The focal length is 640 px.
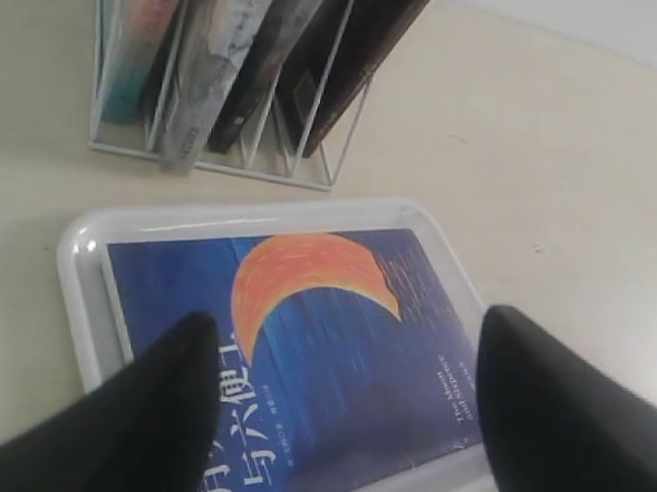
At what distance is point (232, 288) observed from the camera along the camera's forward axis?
34.7 centimetres

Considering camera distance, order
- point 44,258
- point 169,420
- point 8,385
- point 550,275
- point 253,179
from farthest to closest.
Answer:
point 550,275, point 253,179, point 44,258, point 8,385, point 169,420

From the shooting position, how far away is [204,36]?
12.91 inches

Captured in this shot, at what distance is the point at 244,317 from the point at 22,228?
0.387ft

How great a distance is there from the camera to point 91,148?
372 millimetres

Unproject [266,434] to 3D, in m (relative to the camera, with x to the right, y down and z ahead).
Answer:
(-0.029, 0.089, 0.308)

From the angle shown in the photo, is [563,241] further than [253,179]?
Yes

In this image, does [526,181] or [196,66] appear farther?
[526,181]

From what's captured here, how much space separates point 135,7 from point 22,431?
21.3 cm

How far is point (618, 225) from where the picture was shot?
0.618m

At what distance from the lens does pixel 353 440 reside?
330 mm

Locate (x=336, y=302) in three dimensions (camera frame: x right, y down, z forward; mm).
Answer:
(5, 33, 376)

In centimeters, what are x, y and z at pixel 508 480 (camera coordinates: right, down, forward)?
(2.9, 3.8, 10.6)

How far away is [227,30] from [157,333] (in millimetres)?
151

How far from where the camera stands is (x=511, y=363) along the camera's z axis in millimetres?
102

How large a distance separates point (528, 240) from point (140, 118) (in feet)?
1.050

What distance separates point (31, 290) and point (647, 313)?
1.572ft

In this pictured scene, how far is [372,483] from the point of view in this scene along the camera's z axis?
0.327 m

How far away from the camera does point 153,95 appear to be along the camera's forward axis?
386 mm

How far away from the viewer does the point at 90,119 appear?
1.259 ft

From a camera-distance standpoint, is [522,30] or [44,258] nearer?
[44,258]

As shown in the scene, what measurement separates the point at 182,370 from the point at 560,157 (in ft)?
2.018

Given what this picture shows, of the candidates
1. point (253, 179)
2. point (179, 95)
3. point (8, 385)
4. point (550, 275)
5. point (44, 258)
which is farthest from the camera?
point (550, 275)
